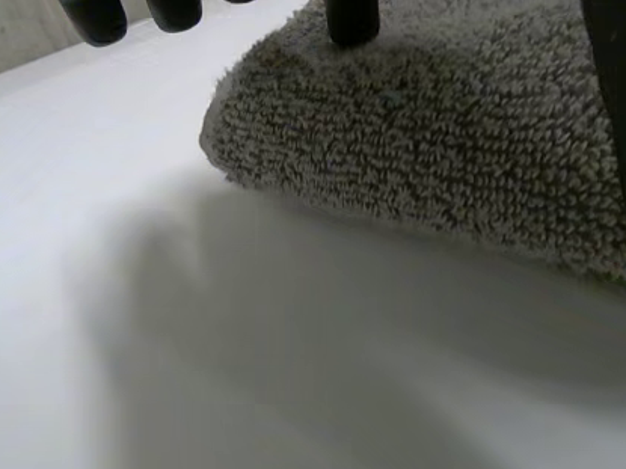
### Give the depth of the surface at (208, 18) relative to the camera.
Judging by eye, the surface at (208, 18) is 60.8 cm from the camera.

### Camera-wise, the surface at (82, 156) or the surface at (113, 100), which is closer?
Weighing the surface at (82, 156) against the surface at (113, 100) for camera distance, the nearer is the surface at (82, 156).

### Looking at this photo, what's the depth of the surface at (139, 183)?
In camera coordinates, the surface at (139, 183) has a depth of 37.1 cm.

